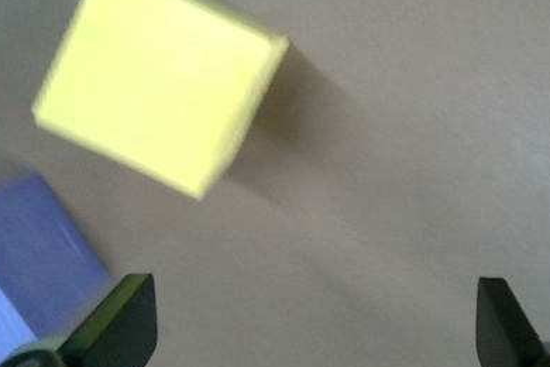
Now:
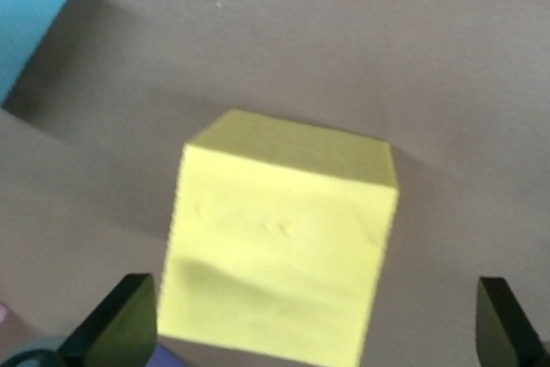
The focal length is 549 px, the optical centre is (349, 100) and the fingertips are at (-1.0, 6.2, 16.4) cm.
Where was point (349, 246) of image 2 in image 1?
[222, 78]
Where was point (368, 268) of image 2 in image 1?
[234, 102]
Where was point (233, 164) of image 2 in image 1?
out of view
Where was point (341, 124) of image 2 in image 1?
[252, 12]
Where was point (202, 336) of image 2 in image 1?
[70, 126]
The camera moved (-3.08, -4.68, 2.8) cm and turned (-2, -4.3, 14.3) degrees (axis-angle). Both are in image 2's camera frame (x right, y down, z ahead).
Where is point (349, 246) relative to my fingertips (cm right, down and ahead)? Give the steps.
Match in image 1: (222, 78)
Lens distortion: small
Without the rotation = (222, 78) rotated by (2, 4.3, -14.3) degrees = (260, 86)
Shift in y = 86 - 246 = -160 px
Pixels from centre = 86 - 100 = -14 px
Depth = (focal length · move down - pixels from centre · move ahead) / shift = (549 · (-4.68) - (-14) · 2.8) / (-160) = (-2569.32 - (-39.2)) / (-160) = -2530.12 / (-160) = 15.8 cm
Right of the camera = (x - centre x) · depth / focal length = (349 - 349) · 15.8 / 549 = 0.0 cm
Down from the camera = (y - centre y) · depth / focal length = (246 - 100) · 15.8 / 549 = 4.2 cm
From the fingertips = (right, down, depth) - fingertips = (0.0, 4.2, 15.8) - (-1.0, 6.2, 16.4) = (1.0, -2.0, -0.6) cm
Is that point where the fingertips would close? no
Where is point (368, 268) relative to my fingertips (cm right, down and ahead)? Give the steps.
Match in image 1: (234, 102)
Lens distortion: small
Without the rotation = (234, 102) rotated by (2, 4.3, -14.3) degrees = (278, 106)
Shift in y = 106 - 268 = -162 px
Pixels from centre = 106 - 100 = 6 px
Depth = (focal length · move down - pixels from centre · move ahead) / shift = (549 · (-4.68) - 6 · 2.8) / (-162) = (-2569.32 - 16.8) / (-162) = -2586.12 / (-162) = 16.0 cm
Right of the camera = (x - centre x) · depth / focal length = (368 - 349) · 16.0 / 549 = 0.6 cm
Down from the camera = (y - centre y) · depth / focal length = (268 - 100) · 16.0 / 549 = 4.9 cm
From the fingertips = (right, down, depth) - fingertips = (0.6, 4.9, 16.0) - (-1.0, 6.2, 16.4) = (1.6, -1.3, -0.4) cm
Is that point where the fingertips would close? maybe
